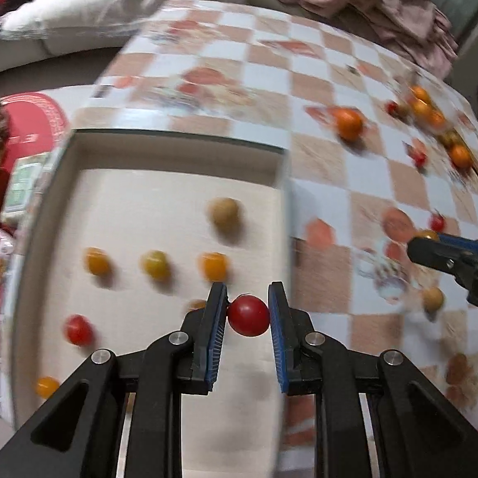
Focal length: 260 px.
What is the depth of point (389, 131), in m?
0.309
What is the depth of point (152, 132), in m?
0.208
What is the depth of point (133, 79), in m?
0.273
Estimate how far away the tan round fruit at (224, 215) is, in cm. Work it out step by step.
Physical size ≈ 2.4 cm
Endpoints: (209, 215), (240, 215)
Size in the image = 240 - 209 = 31 px
Depth = focal length · physical size / size in the image = 260 · 2.4 / 31 = 20.1 cm
